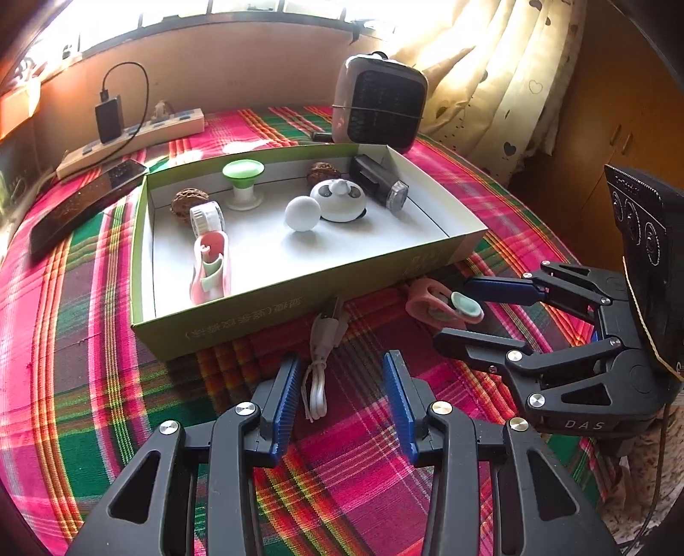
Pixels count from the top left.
How much distance separates the camera from the surface at [348, 201]? Use a full sentence.

The camera's distance to the surface at [348, 201] comes out to 8in.

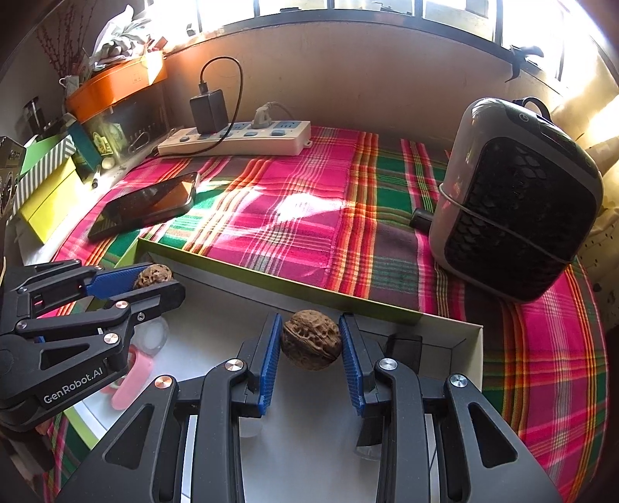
How much distance separates the camera from the surface at [509, 256]? Use a full sentence.

The camera's distance to the surface at [509, 256] comes out to 4in.

